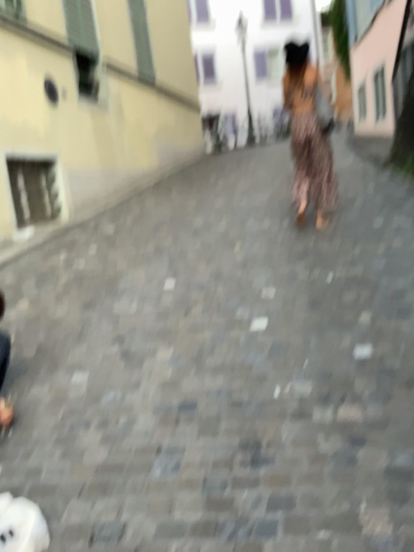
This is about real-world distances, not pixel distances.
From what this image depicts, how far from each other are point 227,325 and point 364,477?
1.34 meters

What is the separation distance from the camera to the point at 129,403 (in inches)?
96.0

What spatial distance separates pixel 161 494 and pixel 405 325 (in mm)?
1648

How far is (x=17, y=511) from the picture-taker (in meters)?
1.73

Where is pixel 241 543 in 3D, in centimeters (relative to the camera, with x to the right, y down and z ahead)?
(10, 80, 159)

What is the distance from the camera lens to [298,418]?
2.17 metres

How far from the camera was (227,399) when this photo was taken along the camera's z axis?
2.35 metres

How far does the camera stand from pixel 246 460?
1967mm

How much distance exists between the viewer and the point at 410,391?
7.57 feet

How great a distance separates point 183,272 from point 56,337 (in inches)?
39.3

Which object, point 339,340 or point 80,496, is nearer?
point 80,496

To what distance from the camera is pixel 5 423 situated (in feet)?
7.15

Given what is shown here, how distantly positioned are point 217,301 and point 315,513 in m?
1.82

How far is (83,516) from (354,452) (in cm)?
100

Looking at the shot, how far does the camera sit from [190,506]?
1.78 metres

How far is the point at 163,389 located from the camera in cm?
251

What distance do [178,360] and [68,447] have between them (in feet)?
2.48

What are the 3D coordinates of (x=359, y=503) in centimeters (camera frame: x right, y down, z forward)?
(50, 76, 174)

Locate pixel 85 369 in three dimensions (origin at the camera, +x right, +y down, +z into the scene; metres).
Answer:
(-0.64, 0.49, 2.79)
